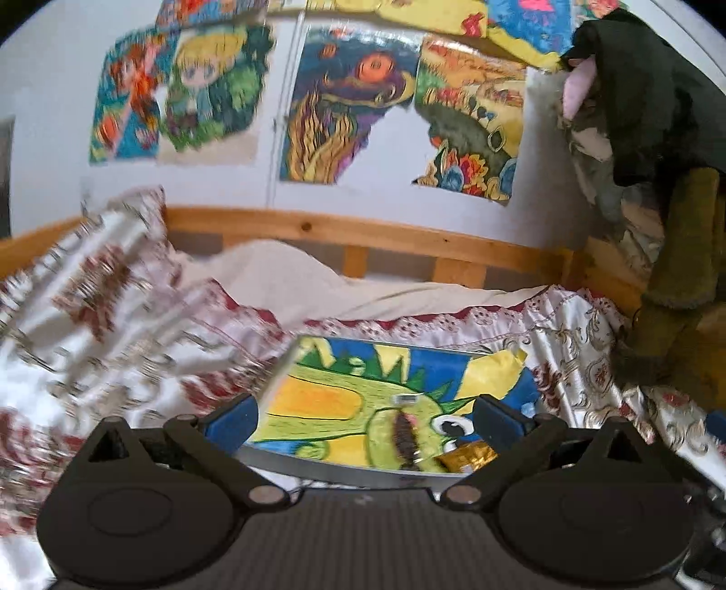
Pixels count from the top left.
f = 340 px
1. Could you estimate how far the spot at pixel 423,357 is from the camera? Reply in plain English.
Looks like 51.2 centimetres.
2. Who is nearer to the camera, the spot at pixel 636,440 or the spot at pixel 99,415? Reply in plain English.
That's the spot at pixel 636,440.
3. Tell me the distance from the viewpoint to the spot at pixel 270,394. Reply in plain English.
About 41.2 centimetres.
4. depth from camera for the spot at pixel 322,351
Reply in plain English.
The depth is 51.9 centimetres.
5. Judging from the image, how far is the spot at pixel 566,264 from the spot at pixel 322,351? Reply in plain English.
Close to 59.1 centimetres.
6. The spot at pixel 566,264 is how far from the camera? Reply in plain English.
It's roughly 68.6 centimetres from the lens.
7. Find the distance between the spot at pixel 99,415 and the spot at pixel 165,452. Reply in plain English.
About 34.2 centimetres, straight-line.
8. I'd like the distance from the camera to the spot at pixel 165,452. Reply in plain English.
The depth is 7.6 centimetres.
